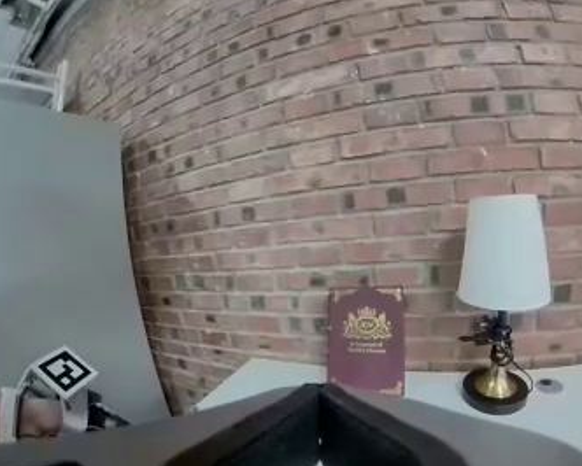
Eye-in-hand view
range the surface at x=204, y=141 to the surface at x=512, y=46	80.2 cm
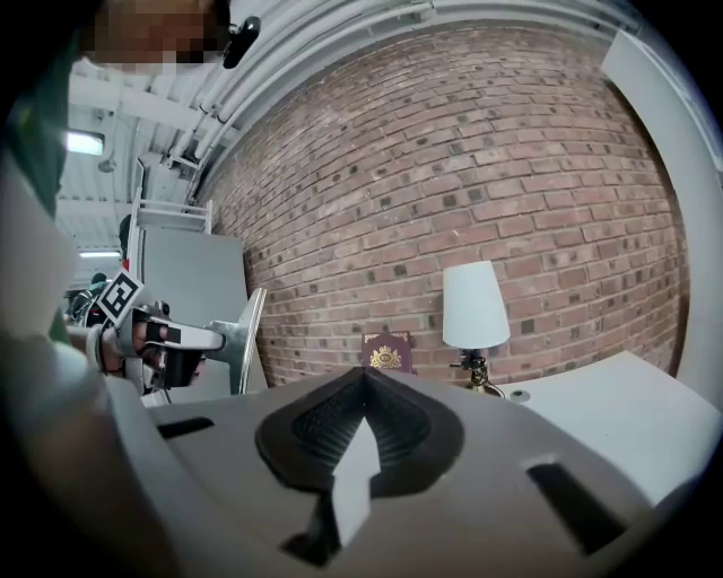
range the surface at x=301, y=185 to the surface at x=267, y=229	30.4 cm
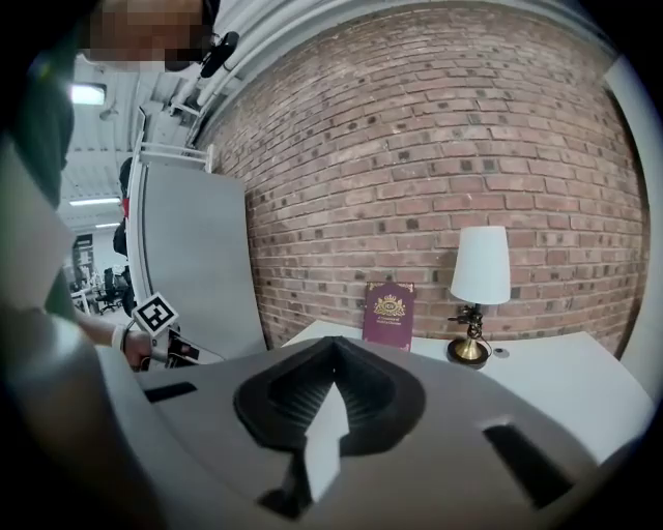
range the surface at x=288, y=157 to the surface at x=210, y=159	88.1 cm
